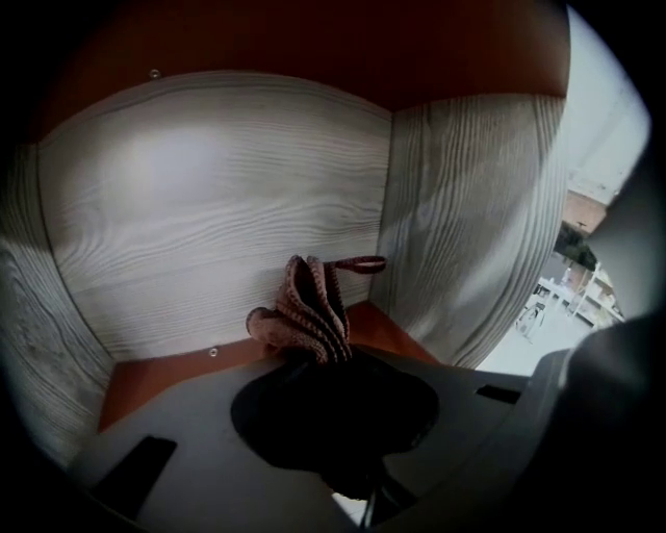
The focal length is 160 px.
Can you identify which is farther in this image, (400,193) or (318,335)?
(400,193)

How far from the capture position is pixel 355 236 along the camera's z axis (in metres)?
0.14

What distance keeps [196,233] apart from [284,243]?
0.201 feet

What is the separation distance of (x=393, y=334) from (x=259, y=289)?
13.2cm

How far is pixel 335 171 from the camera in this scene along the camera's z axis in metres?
0.11

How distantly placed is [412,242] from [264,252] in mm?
118

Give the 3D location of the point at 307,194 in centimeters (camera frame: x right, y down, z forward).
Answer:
(-1.8, -5.2, 10.7)

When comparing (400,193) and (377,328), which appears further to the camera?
(377,328)

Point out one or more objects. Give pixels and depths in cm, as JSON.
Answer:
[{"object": "bunched cloth", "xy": [307, 310], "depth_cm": 9.2}]

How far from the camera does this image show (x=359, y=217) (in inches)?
5.39

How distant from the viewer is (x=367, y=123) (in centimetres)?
10.0

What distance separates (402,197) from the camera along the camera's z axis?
12.3 centimetres

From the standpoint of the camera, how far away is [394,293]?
0.492 ft

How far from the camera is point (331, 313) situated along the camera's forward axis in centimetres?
9.6

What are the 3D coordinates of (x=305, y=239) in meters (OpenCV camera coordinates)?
(-0.021, -0.021, 0.121)

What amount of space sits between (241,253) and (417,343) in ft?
0.55

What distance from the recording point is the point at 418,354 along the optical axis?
12.5 centimetres

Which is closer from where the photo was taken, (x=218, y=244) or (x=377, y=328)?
(x=218, y=244)
